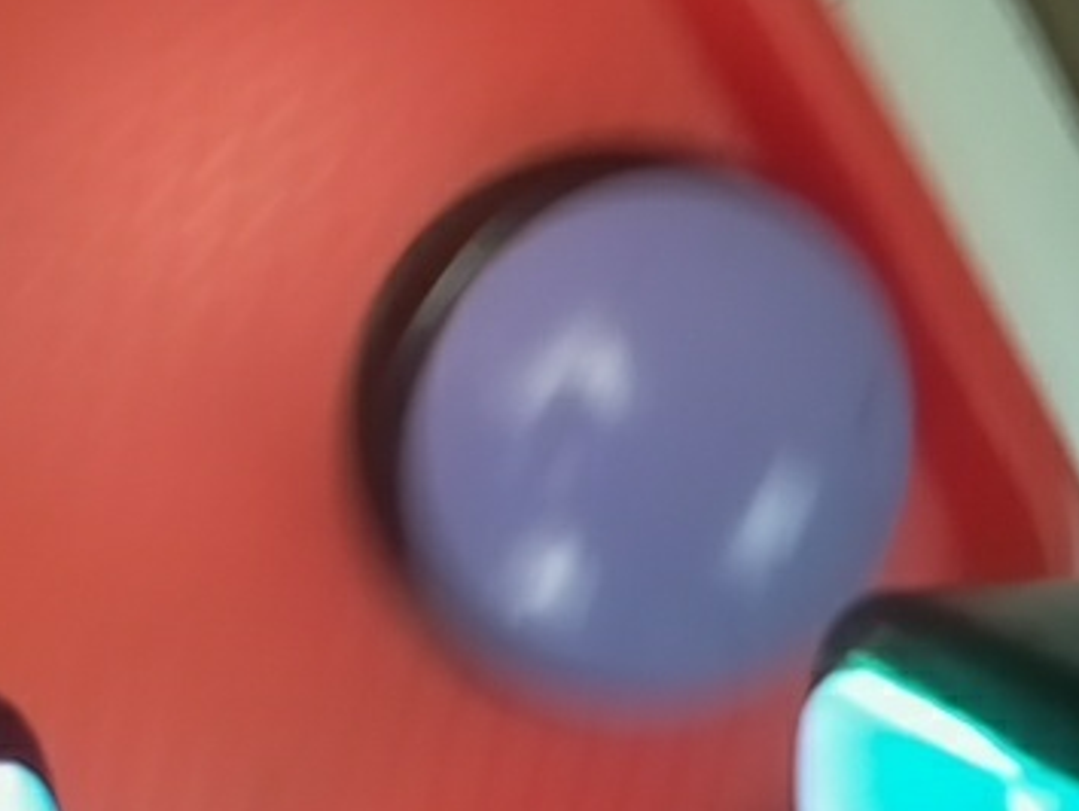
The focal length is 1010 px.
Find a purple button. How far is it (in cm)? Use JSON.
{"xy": [653, 410], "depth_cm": 13.4}
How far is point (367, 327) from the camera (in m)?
0.164
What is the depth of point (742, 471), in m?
0.136
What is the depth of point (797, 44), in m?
0.155
